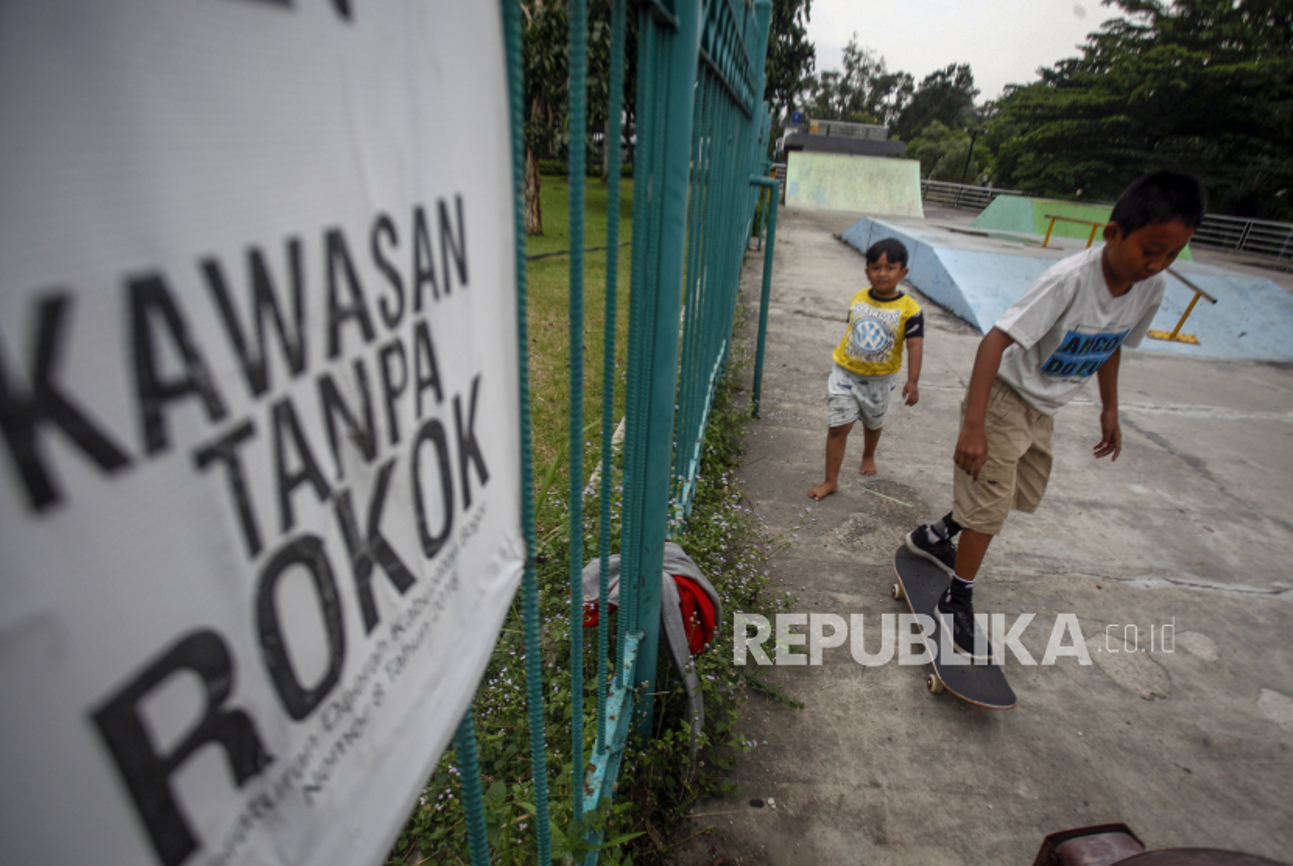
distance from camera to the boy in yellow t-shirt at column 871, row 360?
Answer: 8.7 feet
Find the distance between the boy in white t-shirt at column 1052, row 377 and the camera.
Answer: 6.4 feet
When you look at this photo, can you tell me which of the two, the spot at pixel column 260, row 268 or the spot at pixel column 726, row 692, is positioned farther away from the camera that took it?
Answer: the spot at pixel column 726, row 692
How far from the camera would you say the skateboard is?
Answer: 6.4 feet
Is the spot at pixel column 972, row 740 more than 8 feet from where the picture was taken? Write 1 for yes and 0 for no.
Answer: 0
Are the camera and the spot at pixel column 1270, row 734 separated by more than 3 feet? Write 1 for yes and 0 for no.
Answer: 1
